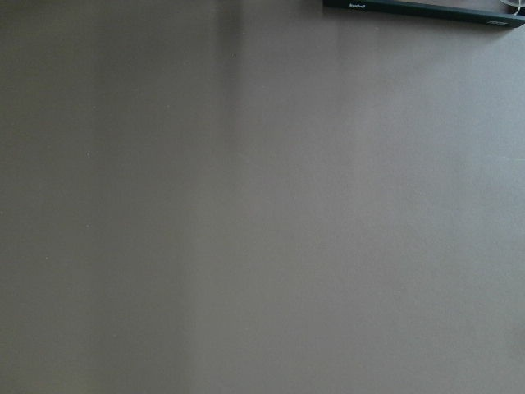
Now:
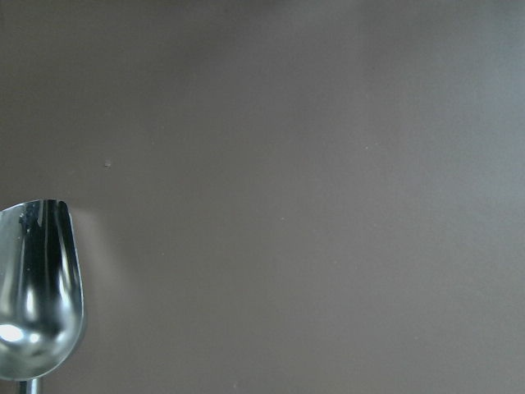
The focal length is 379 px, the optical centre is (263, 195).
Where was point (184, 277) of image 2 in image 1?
out of view
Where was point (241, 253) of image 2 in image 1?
out of view
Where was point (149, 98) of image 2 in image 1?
out of view
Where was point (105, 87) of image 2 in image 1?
out of view
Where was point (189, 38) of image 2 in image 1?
out of view
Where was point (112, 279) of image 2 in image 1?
out of view
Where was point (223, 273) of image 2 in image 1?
out of view
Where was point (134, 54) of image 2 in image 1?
out of view
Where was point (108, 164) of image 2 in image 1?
out of view
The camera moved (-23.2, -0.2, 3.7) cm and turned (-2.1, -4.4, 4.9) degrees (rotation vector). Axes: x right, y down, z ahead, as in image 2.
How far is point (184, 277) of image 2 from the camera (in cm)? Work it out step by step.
Match in image 1: out of view, so can't triangulate
Estimated depth: about 34.5 cm
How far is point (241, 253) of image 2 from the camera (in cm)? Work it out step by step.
Match in image 1: out of view, so can't triangulate
Estimated depth: about 34.3 cm
